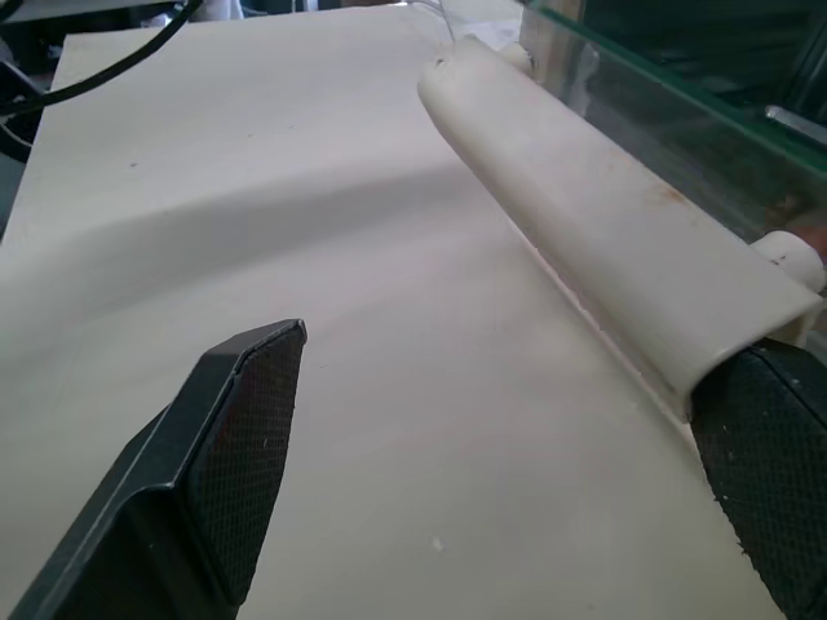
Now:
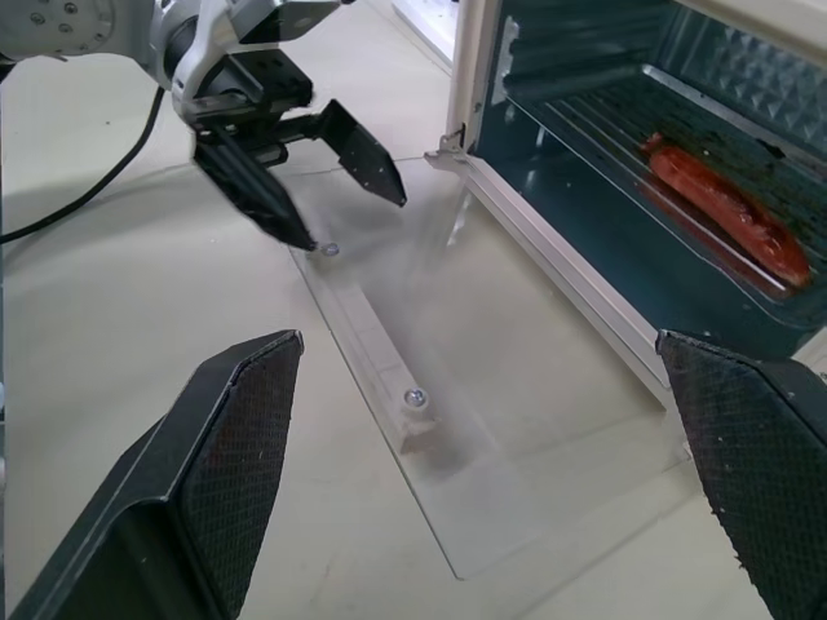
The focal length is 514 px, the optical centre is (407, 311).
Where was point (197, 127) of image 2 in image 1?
moved
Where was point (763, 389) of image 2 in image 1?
on the gripper
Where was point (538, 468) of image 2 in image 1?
out of view
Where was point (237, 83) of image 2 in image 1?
moved
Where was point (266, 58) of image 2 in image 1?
moved
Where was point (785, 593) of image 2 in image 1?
on the gripper
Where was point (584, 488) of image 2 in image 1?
out of view
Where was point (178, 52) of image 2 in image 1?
moved
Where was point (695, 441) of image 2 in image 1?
on the gripper
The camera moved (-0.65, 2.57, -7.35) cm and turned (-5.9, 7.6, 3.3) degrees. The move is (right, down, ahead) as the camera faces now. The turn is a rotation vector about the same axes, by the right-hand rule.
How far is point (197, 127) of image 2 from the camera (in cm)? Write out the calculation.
In image 1: it moved, so can't triangulate
Estimated depth ≈ 25.2 cm
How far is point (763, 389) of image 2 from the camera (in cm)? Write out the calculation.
In image 1: it moves with the camera, so can't triangulate
Estimated depth ≈ 7.2 cm
